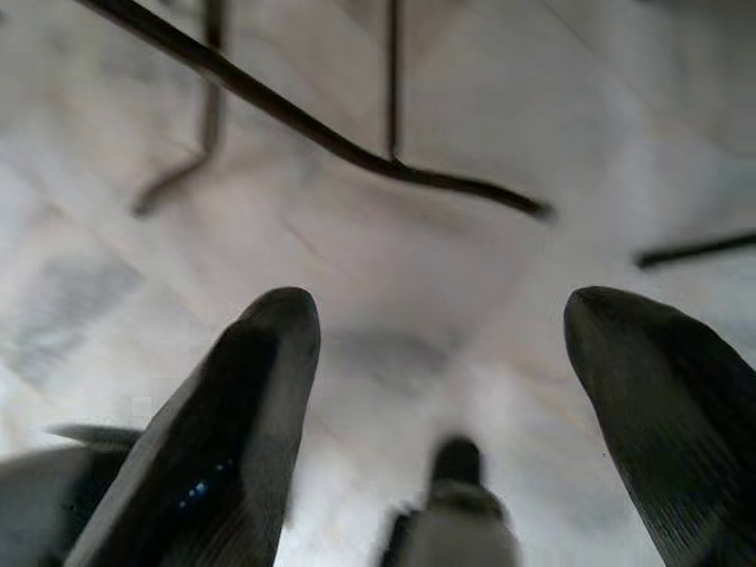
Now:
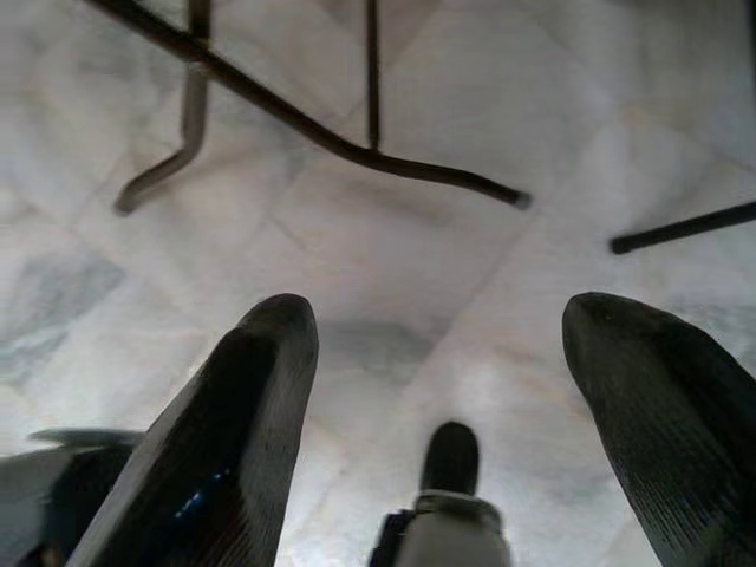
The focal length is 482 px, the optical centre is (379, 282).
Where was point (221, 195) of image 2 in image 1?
[238, 200]
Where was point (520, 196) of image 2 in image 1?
[541, 208]
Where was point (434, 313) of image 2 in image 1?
[449, 326]
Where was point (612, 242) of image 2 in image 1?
[640, 258]
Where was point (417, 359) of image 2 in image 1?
[431, 373]
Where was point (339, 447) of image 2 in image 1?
[349, 459]
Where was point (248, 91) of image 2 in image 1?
[262, 102]
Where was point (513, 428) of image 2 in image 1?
[527, 447]
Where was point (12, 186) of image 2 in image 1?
[35, 186]
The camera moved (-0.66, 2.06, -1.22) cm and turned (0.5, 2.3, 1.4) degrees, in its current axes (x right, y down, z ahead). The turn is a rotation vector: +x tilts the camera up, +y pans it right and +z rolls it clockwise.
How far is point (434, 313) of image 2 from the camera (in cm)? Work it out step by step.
Same point in image 1: (449, 326)
Lens distortion: small
Without the rotation = (449, 326) rotated by (-0.5, -2.3, -1.4) degrees = (430, 329)
Parallax in y = 329 − 313 = 16 px
Pixels from centre = 329 − 282 = 47 px
Depth = (focal length × move down − pixels from centre × move ahead) ÷ parallax = (482 × 2.06 − 47 × (-1.22)) ÷ 16 = (992.92 − (-57.34)) ÷ 16 = 1050.26 ÷ 16 = 65.6 cm
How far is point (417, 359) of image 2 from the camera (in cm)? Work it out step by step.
Same point in image 1: (431, 373)
Lens distortion: small
Without the rotation = (431, 373) rotated by (-0.5, -2.3, -1.4) degrees = (414, 376)
Parallax in y = 376 − 359 = 17 px
Pixels from centre = 376 − 282 = 94 px
Depth = (focal length × move down − pixels from centre × move ahead) ÷ parallax = (482 × 2.06 − 94 × (-1.22)) ÷ 17 = (992.92 − (-114.68)) ÷ 17 = 1107.6 ÷ 17 = 65.2 cm
